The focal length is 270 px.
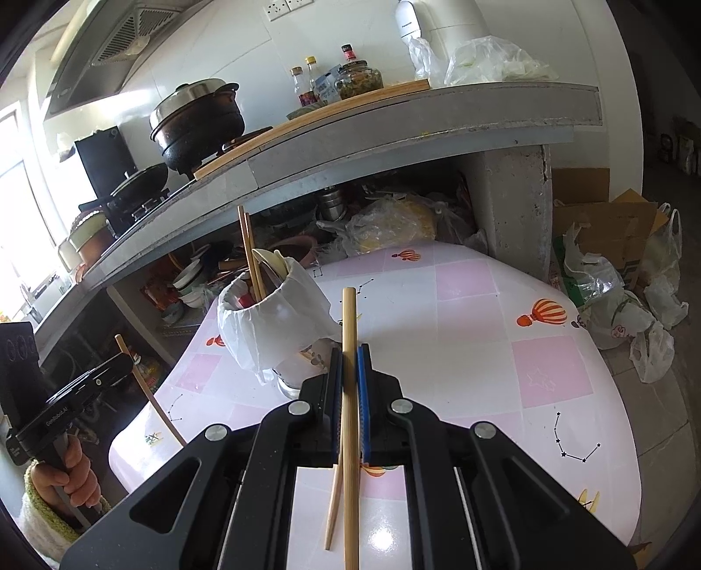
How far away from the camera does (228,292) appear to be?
12.49 inches

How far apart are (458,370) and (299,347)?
19.4 cm

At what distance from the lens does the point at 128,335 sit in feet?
3.966

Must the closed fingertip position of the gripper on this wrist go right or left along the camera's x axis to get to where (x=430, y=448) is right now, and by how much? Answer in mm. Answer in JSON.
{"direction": "right", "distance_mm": 21}

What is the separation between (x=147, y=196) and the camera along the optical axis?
0.762 metres

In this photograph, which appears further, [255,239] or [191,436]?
[255,239]

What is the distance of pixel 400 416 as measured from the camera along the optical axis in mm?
74

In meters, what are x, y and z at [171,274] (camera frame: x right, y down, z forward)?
(-0.864, -0.073, 1.122)

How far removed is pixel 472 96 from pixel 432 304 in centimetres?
32.4

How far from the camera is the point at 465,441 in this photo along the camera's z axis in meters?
0.066

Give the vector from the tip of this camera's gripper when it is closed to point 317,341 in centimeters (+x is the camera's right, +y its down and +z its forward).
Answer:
(-3.8, 2.7, 19.7)

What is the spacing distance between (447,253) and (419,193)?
0.255 meters

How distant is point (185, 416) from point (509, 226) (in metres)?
0.691

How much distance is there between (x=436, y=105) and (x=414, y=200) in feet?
1.060

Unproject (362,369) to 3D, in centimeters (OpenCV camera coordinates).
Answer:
(0.6, 3.1, 10.3)

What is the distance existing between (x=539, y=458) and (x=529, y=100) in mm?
453

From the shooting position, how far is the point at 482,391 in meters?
0.267

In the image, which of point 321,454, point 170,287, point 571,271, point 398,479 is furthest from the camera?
point 170,287

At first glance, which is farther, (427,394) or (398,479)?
(427,394)

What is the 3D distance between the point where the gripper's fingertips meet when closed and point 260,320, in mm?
163

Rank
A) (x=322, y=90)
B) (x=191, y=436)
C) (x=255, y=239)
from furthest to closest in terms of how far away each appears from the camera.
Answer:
(x=255, y=239) > (x=322, y=90) > (x=191, y=436)

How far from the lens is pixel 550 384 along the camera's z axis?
0.762 feet

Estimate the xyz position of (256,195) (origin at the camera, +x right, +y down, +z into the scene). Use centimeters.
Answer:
(-15.8, -16.3, 43.1)

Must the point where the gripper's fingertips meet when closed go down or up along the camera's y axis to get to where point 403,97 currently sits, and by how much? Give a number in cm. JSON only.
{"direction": "up", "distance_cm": 30.1}

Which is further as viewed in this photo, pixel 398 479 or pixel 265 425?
pixel 398 479

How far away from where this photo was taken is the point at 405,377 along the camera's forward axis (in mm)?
325

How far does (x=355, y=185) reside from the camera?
0.860 metres
